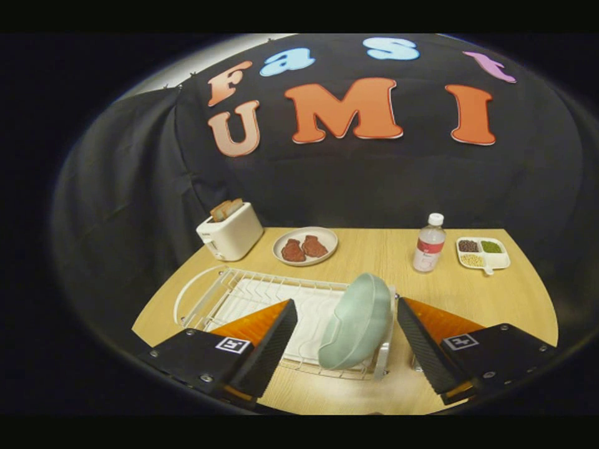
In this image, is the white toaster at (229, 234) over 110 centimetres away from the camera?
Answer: no
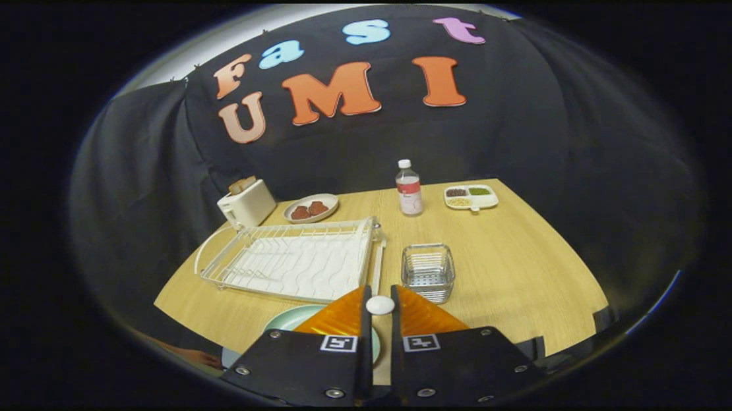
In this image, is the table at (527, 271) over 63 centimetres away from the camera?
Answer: no
